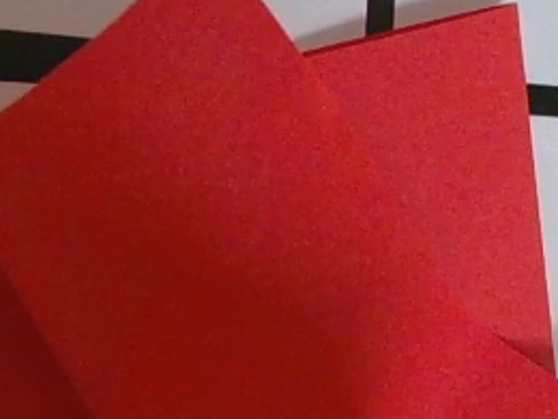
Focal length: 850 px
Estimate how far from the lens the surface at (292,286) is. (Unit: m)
0.083 meters
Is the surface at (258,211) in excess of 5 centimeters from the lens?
Yes
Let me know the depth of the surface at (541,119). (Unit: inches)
4.3 inches
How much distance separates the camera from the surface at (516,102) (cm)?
10.1 centimeters
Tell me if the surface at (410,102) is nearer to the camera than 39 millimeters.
No
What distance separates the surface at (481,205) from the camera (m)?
0.100 meters
